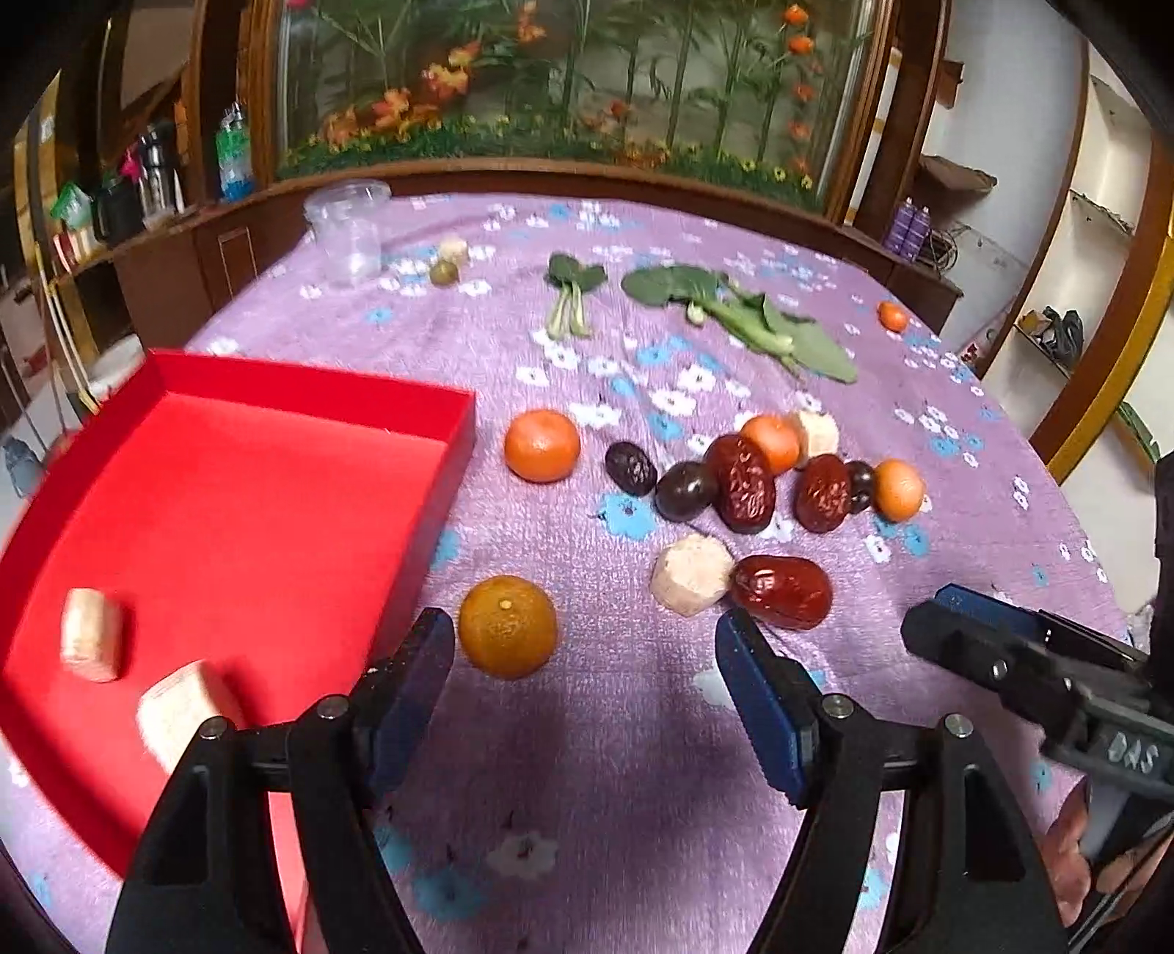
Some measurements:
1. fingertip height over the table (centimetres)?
3.2 cm
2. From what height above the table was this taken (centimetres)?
15.3 cm
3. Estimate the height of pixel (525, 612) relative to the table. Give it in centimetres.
2.5 cm
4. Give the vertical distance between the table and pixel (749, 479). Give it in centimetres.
2.2 cm
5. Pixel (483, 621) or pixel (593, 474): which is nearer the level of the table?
pixel (593, 474)
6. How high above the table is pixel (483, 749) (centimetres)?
0.0 cm
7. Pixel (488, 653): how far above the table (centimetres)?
1.9 cm
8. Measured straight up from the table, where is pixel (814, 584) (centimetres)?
2.8 cm
